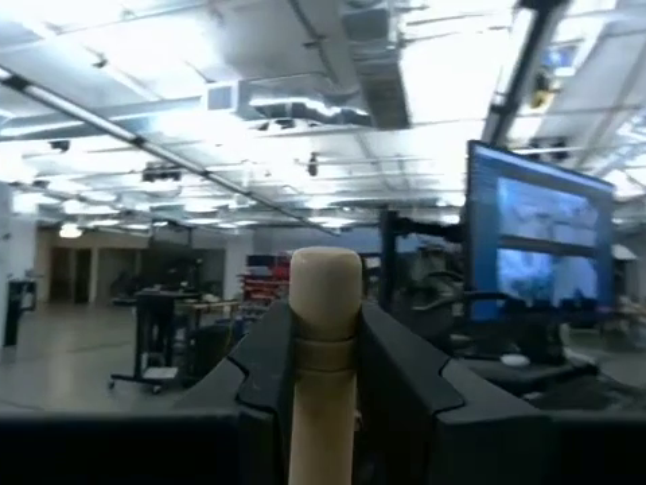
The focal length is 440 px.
Q1. Seen from the camera, which is farther off, point x=539, y=174 or point x=137, y=241?
A1. point x=137, y=241

Q2. How far are point x=539, y=174 and point x=502, y=108 from each other?
A2. 2.10 meters

Q3. Estimate how far from the lens point x=34, y=131 is.
A3. 4.43 meters

Q4. is point x=190, y=297 closer than 3 meters to the camera
Yes or no?
A4. no

